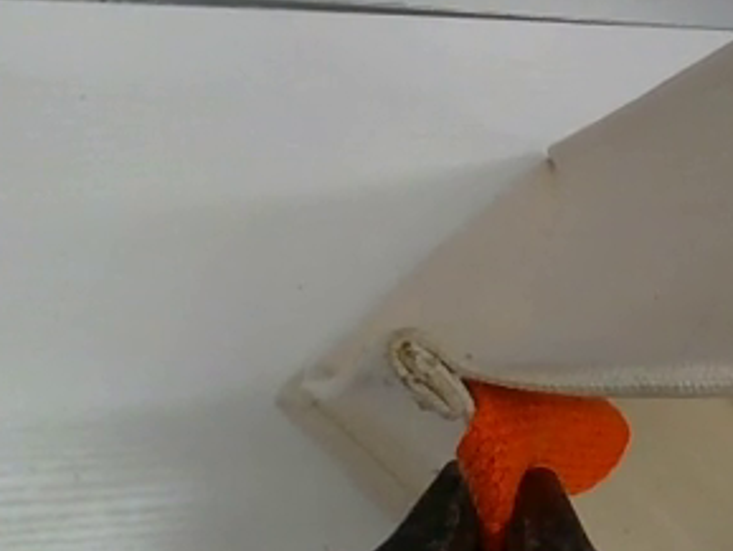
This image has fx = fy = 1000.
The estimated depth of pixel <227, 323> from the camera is 14.3 inches.
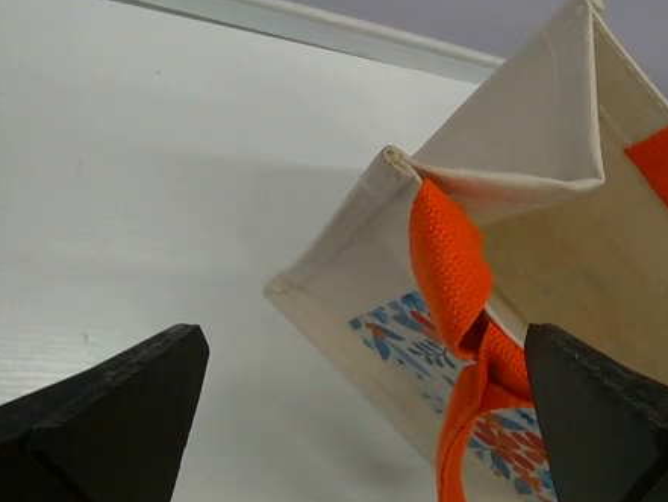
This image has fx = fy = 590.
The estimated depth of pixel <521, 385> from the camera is 7.0 inches.
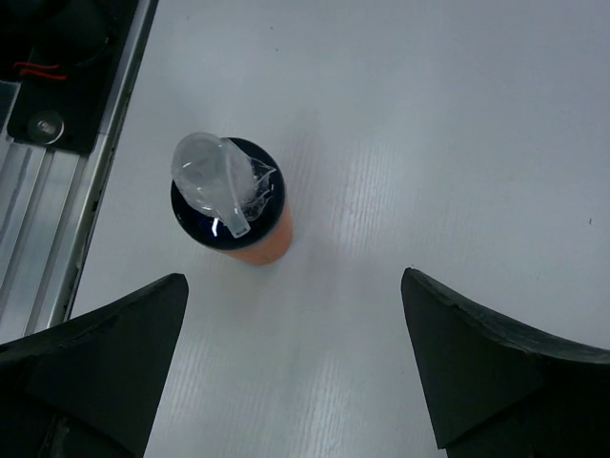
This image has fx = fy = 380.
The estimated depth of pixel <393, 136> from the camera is 12.6 inches.
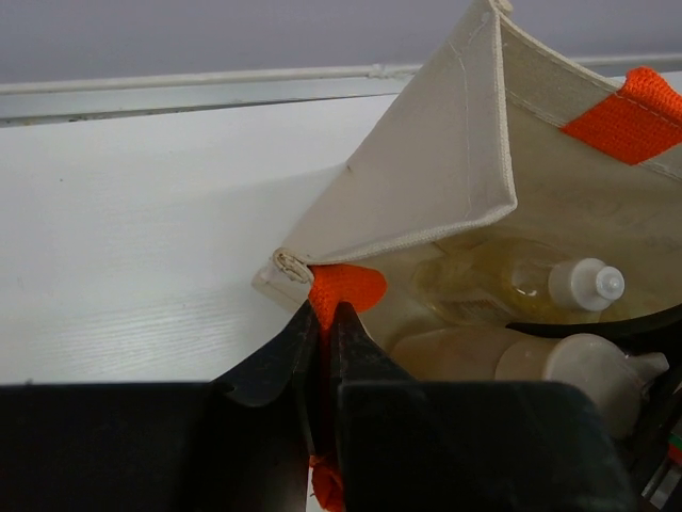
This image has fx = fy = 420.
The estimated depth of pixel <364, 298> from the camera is 6.1 inches.
